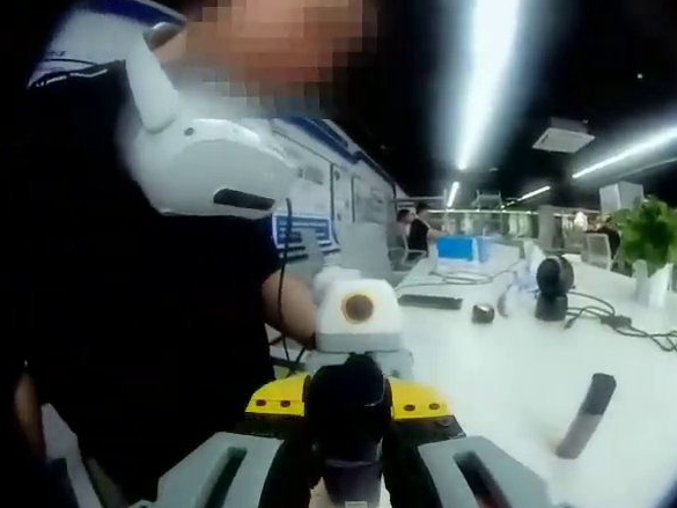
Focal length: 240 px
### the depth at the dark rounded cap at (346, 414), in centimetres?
7.4 centimetres or so.

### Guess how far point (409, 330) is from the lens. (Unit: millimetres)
Close to 433 millimetres.

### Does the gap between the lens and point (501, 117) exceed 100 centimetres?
yes

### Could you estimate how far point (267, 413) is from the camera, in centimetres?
Estimated at 7.0 centimetres.

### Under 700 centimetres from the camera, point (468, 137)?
yes

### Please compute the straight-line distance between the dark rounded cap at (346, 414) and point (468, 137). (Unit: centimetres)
approx 411.7 centimetres

